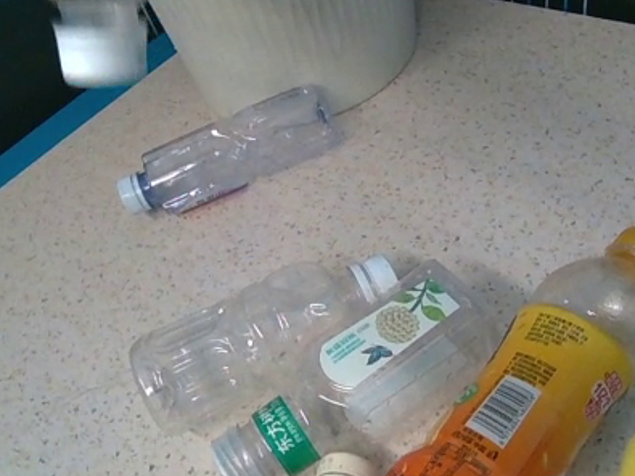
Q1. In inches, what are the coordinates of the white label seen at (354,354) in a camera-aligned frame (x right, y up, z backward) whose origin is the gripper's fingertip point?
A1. (1.1, -1.1, -9.1)

